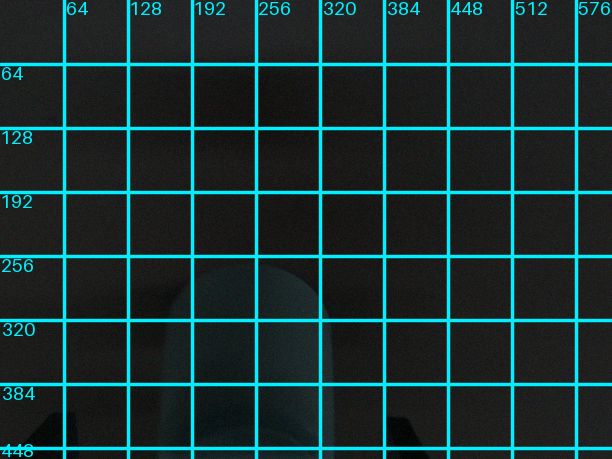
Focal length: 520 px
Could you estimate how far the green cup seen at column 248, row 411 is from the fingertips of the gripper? 0.014 metres
